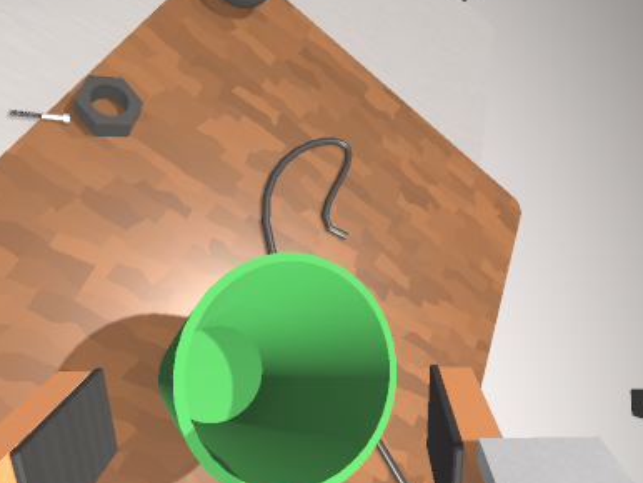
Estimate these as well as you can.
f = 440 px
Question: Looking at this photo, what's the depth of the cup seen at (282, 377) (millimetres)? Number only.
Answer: 217

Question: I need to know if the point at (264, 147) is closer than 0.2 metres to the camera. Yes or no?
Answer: no

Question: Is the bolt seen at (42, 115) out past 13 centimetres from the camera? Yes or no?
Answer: yes

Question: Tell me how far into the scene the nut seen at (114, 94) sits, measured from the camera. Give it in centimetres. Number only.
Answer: 23.7

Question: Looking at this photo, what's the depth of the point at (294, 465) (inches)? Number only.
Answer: 5.9

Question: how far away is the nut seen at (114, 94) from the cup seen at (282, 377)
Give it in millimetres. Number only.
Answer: 166

